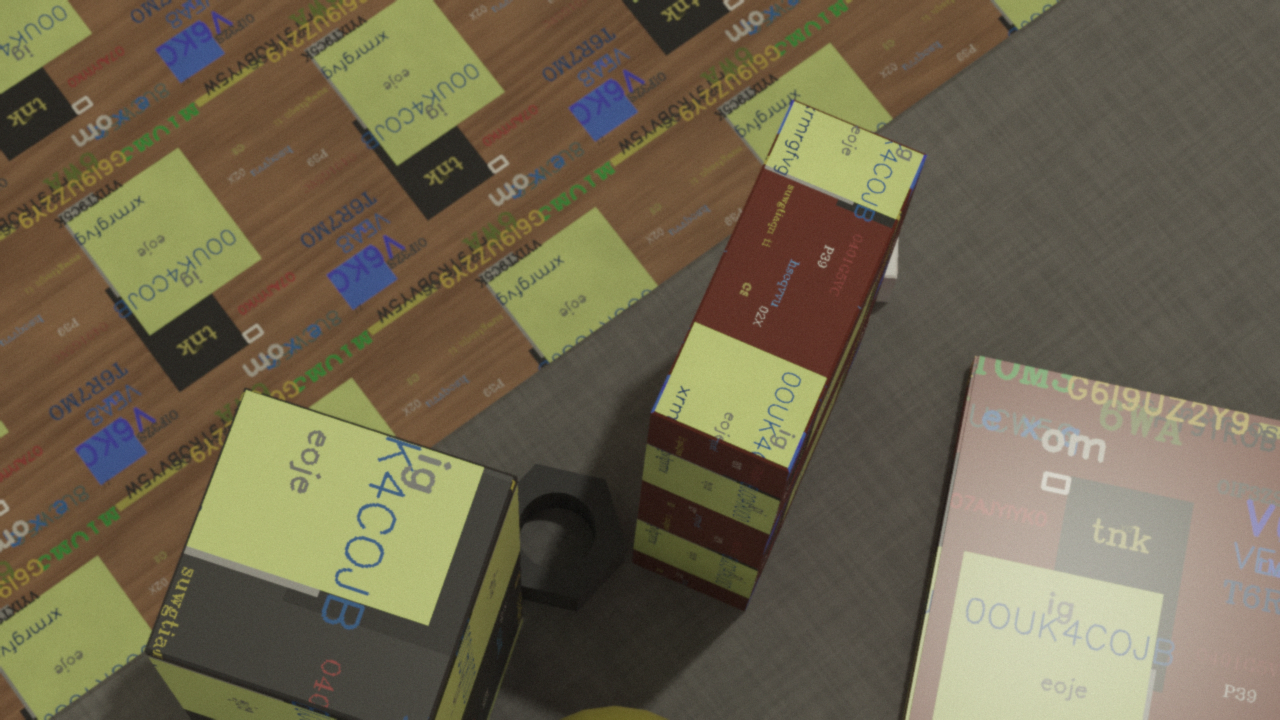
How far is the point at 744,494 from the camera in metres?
0.791

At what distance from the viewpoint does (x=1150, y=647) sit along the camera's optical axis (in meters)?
0.909

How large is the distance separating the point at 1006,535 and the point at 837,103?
0.833 metres

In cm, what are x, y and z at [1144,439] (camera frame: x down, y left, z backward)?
(2.5, -15.9, -92.8)

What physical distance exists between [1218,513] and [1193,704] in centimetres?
6.1

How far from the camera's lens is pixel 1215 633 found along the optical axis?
2.990ft

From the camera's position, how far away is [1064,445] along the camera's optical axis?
3.041 feet

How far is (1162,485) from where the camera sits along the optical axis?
92.4cm

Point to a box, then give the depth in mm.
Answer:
(769, 351), 761 mm

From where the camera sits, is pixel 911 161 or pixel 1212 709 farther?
pixel 1212 709

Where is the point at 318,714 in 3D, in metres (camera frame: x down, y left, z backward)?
(0.088, 0.080, -0.733)

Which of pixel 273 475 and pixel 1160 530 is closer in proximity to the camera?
pixel 273 475

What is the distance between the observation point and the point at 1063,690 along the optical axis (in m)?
0.905

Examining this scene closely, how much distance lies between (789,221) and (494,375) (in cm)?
91.0

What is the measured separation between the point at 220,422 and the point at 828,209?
93.4 centimetres

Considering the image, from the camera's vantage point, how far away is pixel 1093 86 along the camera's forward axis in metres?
0.975

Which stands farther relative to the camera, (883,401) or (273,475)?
(883,401)

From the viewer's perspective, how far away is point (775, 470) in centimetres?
75.6
